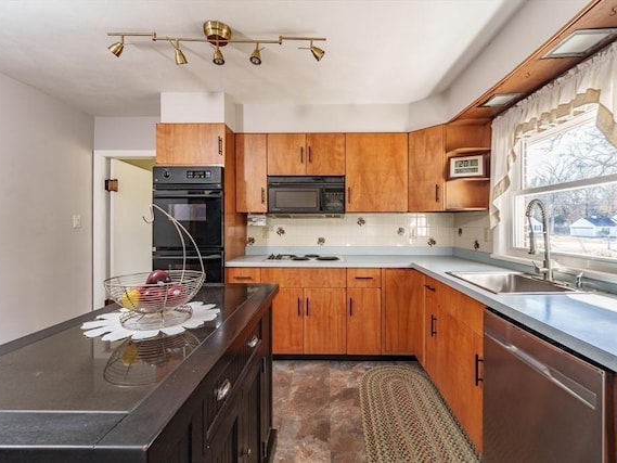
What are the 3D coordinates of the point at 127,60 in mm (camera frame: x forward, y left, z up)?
(2127, 1265, 1198)

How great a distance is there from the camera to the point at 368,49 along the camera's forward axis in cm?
195

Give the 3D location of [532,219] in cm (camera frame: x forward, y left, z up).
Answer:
(204, -154, 8)

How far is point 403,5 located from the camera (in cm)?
155

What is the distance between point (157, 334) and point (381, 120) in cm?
263

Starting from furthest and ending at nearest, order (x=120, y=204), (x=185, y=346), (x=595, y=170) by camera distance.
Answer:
(x=120, y=204) > (x=595, y=170) > (x=185, y=346)

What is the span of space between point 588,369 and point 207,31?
2.23 metres

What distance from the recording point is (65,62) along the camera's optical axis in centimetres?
217

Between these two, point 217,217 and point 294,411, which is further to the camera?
point 217,217

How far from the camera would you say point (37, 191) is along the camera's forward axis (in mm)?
2602

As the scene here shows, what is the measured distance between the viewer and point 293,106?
287 cm

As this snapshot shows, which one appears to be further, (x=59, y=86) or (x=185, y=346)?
(x=59, y=86)

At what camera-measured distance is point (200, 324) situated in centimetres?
94

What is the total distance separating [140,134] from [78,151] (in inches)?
23.1

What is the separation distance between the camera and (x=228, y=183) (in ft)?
8.83

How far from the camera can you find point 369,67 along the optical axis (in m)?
2.18

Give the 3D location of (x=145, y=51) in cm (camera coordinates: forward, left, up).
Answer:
(201, 108, 119)

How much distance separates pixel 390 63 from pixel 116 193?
10.2 feet

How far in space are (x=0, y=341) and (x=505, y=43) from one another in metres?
3.99

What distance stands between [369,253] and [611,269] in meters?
1.85

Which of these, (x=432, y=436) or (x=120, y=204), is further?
(x=120, y=204)

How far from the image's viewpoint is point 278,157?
9.27 feet

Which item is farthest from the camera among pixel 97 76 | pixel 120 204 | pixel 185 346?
pixel 120 204
